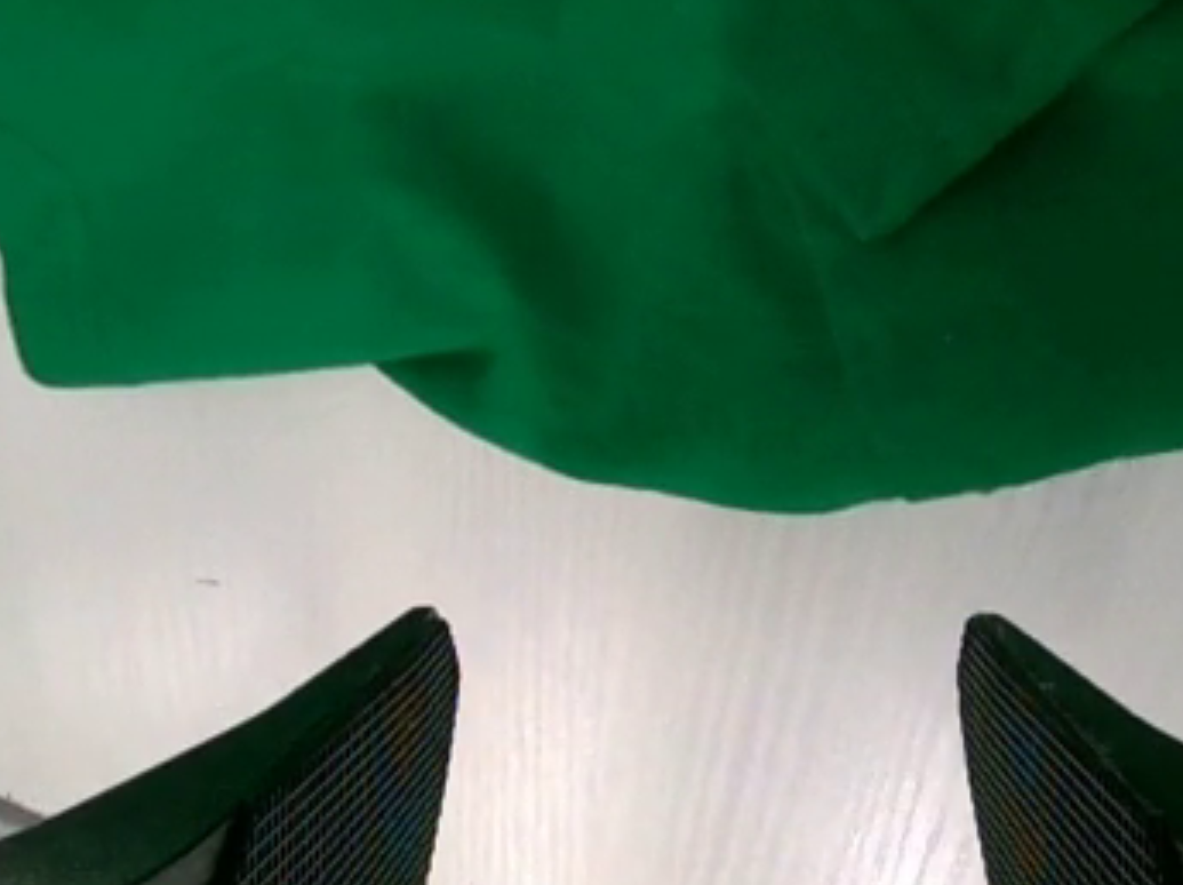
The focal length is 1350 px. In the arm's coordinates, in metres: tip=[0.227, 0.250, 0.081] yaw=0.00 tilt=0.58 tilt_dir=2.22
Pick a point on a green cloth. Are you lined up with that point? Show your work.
Green cloth: at (807, 77)
Spot straight below the gripper: (818, 483)
Error right in the picture ≈ -0.006 m
Error up in the picture ≈ 0.053 m
Picture right, in the arm's axes = (cos(yaw), sin(yaw)) = (cos(0.00), sin(0.00)) = (1.000, 0.000)
Picture up, in the arm's axes = (-sin(yaw), cos(yaw)) = (0.000, 1.000)
Move = error right · picture right + error up · picture up = -0.006 · (1.000, 0.000) + 0.053 · (0.000, 1.000) = (-0.006, 0.053) m
Target = tip + move = (0.227, 0.250) + (-0.006, 0.053) = (0.221, 0.303) m
Length of the move = √((-0.006)² + 0.053²) = 0.053 m
Lined up (within 0.02 m)? 0.053 ≥ 0.02, so no
